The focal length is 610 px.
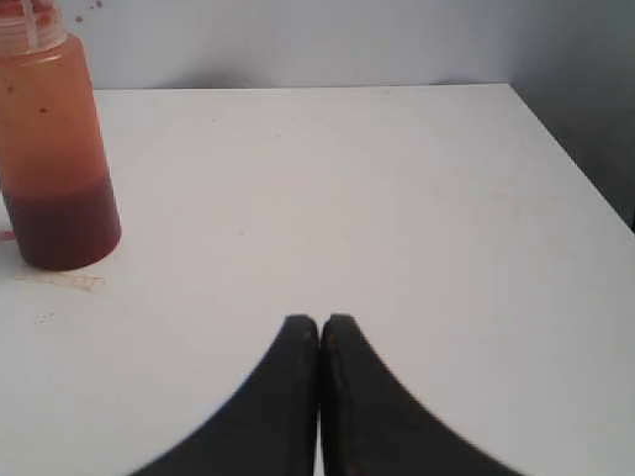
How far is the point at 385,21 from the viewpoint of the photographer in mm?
671

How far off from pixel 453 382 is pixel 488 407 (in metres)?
0.023

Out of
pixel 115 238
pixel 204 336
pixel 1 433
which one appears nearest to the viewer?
pixel 1 433

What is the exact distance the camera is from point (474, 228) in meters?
0.474

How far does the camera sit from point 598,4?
66.9cm

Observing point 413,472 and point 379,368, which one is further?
point 379,368

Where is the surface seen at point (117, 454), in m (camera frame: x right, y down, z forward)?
(-0.099, 0.107, 0.305)

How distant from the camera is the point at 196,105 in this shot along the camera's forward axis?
2.173 ft

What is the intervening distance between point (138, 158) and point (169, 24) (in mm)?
191

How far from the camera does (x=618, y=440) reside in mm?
318

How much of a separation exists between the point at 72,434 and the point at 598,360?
11.61 inches

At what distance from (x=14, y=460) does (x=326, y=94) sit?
1.653 feet

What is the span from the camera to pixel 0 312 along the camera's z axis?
387mm

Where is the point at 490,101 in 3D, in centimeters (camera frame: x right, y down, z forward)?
(19.3, -15.2, 68.0)

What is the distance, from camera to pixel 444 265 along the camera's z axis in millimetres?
435

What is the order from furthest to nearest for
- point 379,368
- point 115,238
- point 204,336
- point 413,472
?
point 115,238 → point 204,336 → point 379,368 → point 413,472

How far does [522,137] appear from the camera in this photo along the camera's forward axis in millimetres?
607

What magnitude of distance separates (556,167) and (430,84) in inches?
8.54

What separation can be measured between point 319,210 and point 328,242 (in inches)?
1.77

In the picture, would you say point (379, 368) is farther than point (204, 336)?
No

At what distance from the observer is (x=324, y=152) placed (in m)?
0.576

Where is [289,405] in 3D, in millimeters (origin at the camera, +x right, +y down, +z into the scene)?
(-4, 22, 82)

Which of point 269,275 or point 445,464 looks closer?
point 445,464
